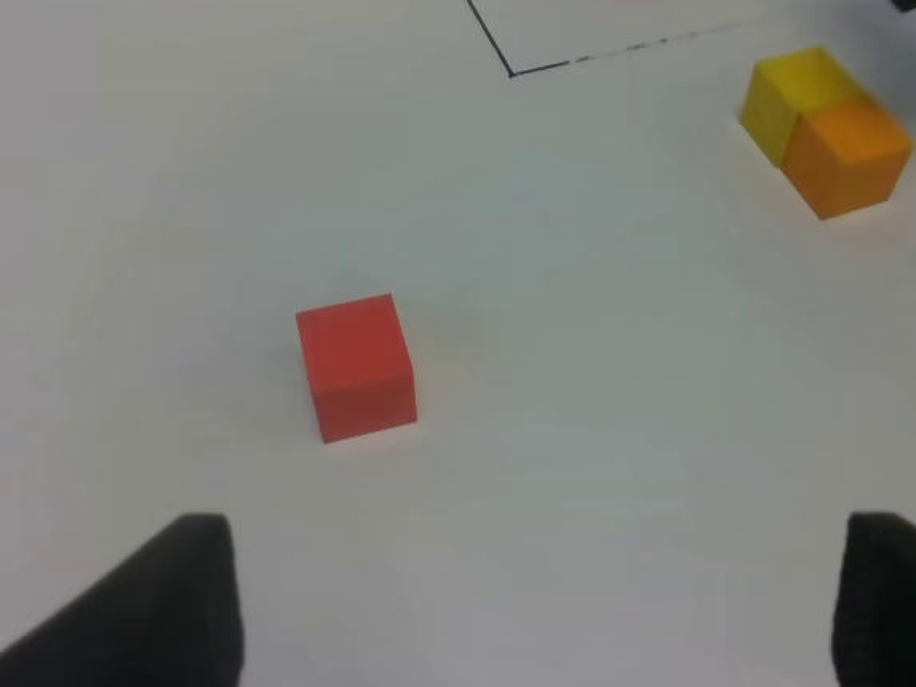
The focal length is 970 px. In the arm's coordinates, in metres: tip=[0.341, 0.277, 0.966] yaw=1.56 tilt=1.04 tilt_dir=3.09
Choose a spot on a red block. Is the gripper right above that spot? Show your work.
Red block: at (354, 342)
Going straight down, the gripper lands: below the image
Offset right in the image ≈ -0.054 m
Offset up in the image ≈ 0.169 m
Image right, in the arm's axes = (cos(yaw), sin(yaw)) = (cos(1.56), sin(1.56)) = (0.011, 1.000)
Image up, in the arm's axes = (-sin(yaw), cos(yaw)) = (-1.000, 0.011)
Move = offset right × image right + offset up × image up = -0.054 × (0.011, 1.000) + 0.169 × (-1.000, 0.011) = (-0.170, -0.052) m
New position = tip + move = (0.341, 0.277) + (-0.170, -0.052) = (0.171, 0.225) m
Length of the move = √((-0.170)² + (-0.052)²) = 0.178 m
Lined up (within 0.02 m)? 0.178 ≥ 0.02, so no
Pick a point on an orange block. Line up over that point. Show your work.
Orange block: at (848, 155)
Going straight down, the gripper lands: below the image
Offset right in the image ≈ 0.166 m
Offset up in the image ≈ 0.277 m
Image right, in the arm's axes = (cos(yaw), sin(yaw)) = (cos(1.56), sin(1.56)) = (0.011, 1.000)
Image up, in the arm's axes = (-sin(yaw), cos(yaw)) = (-1.000, 0.011)
Move = offset right × image right + offset up × image up = 0.166 × (0.011, 1.000) + 0.277 × (-1.000, 0.011) = (-0.275, 0.169) m
New position = tip + move = (0.341, 0.277) + (-0.275, 0.169) = (0.066, 0.446) m
Length of the move = √((-0.275)² + 0.169²) = 0.323 m
Already lined up (within 0.02 m)? 0.323 ≥ 0.02, so no
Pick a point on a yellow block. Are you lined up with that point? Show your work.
Yellow block: at (796, 83)
Going straight down, the gripper lands: below the image
Offset right in the image ≈ 0.151 m
Offset up in the image ≈ 0.326 m
Image right, in the arm's axes = (cos(yaw), sin(yaw)) = (cos(1.56), sin(1.56)) = (0.011, 1.000)
Image up, in the arm's axes = (-sin(yaw), cos(yaw)) = (-1.000, 0.011)
Move = offset right × image right + offset up × image up = 0.151 × (0.011, 1.000) + 0.326 × (-1.000, 0.011) = (-0.324, 0.155) m
New position = tip + move = (0.341, 0.277) + (-0.324, 0.155) = (0.017, 0.432) m
Length of the move = √((-0.324)² + 0.155²) = 0.359 m
Lined up (within 0.02 m)? 0.359 ≥ 0.02, so no
